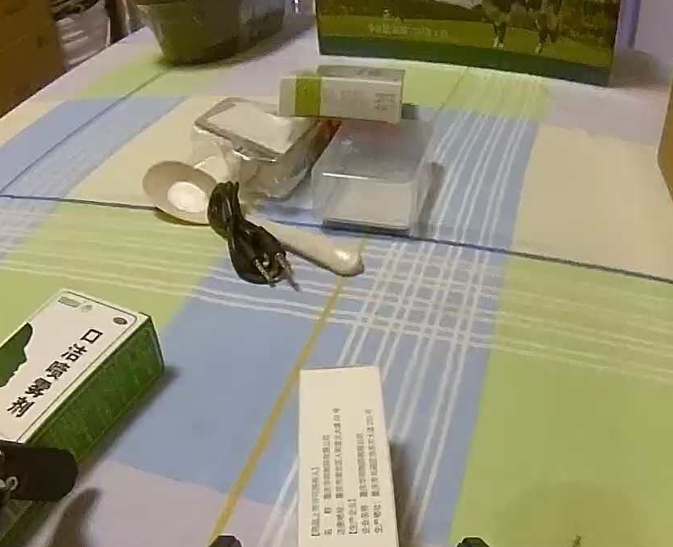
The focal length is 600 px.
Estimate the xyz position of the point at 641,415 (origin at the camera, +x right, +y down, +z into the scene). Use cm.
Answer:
(12.3, 5.2, 21.9)

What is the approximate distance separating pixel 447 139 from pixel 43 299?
0.28m

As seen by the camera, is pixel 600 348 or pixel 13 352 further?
pixel 600 348

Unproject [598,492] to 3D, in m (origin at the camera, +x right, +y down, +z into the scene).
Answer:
(0.094, 0.074, 0.192)

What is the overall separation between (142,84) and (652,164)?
45.1 centimetres

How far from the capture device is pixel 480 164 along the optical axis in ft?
1.26

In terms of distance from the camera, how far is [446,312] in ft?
0.90

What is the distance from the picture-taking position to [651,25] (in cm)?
111.1

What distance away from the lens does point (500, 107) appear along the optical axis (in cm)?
45.9

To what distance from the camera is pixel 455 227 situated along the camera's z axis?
32.8cm

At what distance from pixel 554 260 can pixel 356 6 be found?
1.139 feet

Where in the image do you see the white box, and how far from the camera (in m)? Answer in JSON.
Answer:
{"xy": [352, 534], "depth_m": 0.129}

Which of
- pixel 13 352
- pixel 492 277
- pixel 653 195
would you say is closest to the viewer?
pixel 13 352

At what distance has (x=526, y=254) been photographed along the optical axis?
12.08 inches

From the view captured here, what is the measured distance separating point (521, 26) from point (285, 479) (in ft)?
1.49

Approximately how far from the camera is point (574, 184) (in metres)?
0.36

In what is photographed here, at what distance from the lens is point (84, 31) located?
54.47 inches

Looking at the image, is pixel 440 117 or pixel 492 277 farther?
pixel 440 117
